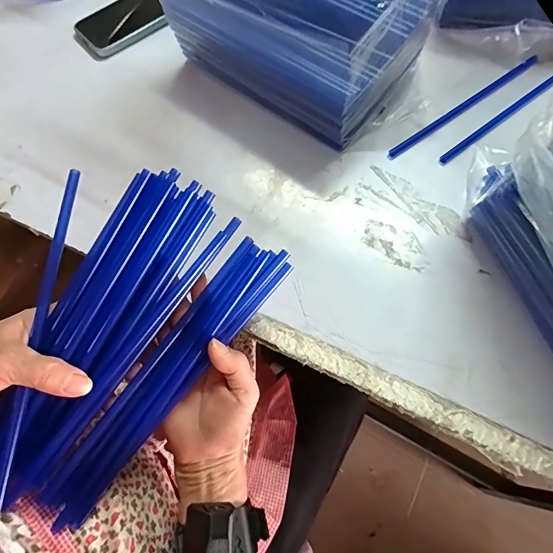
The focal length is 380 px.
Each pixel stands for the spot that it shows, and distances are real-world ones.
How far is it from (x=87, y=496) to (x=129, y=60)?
0.499 meters

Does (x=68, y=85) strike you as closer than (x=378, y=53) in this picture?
No

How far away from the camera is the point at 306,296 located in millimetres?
373

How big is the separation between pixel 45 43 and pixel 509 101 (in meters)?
0.598

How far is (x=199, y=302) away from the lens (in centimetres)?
30.7

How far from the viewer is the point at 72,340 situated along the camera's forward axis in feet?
0.888

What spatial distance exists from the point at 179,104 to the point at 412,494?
41.06 inches

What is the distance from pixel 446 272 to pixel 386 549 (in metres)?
0.898

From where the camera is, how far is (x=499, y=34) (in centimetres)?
50.6

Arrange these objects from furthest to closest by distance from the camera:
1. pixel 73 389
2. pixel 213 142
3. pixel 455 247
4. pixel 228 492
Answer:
pixel 213 142 > pixel 455 247 > pixel 228 492 > pixel 73 389

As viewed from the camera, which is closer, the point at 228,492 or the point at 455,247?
the point at 228,492

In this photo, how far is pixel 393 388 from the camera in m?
0.344

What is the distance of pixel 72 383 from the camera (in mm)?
260

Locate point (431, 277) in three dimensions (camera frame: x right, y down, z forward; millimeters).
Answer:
(152, 0, 384)

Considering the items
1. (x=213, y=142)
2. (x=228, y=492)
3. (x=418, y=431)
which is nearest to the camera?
(x=228, y=492)

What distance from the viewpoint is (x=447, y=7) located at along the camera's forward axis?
1.614 feet

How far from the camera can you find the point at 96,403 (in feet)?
0.902

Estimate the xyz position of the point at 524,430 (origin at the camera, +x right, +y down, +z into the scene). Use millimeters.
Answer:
(206, 128, 338)

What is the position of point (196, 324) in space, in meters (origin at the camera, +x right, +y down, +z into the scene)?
(-0.064, 0.038, 0.299)

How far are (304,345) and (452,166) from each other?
0.870 feet

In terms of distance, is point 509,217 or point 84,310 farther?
point 509,217

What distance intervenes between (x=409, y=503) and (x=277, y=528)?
2.382ft

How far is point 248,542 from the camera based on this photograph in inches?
11.48
